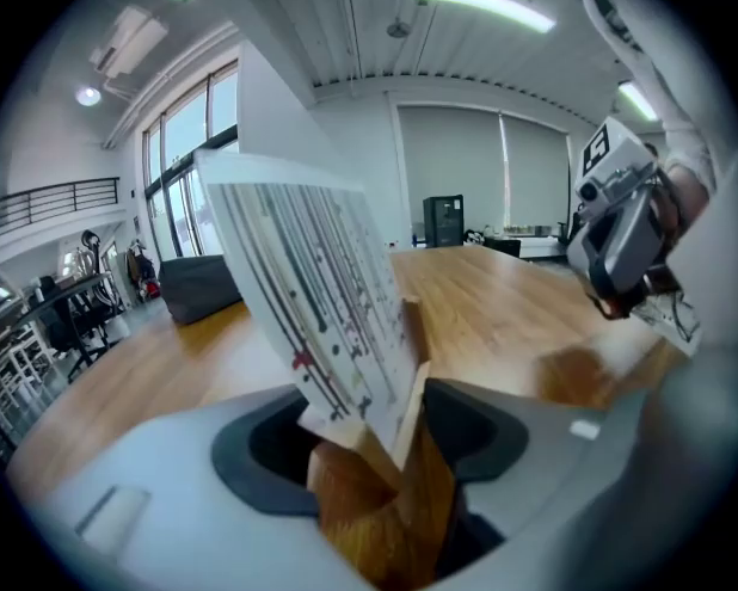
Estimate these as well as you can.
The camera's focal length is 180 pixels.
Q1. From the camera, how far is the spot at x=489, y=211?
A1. 2.455 meters, roughly.

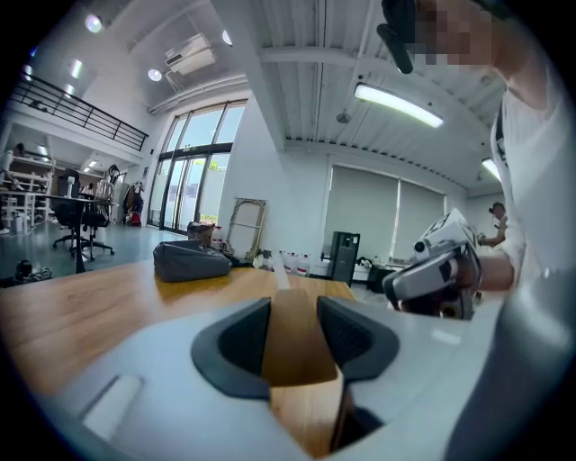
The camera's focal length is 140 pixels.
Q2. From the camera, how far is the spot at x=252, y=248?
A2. 2.590 meters, roughly.

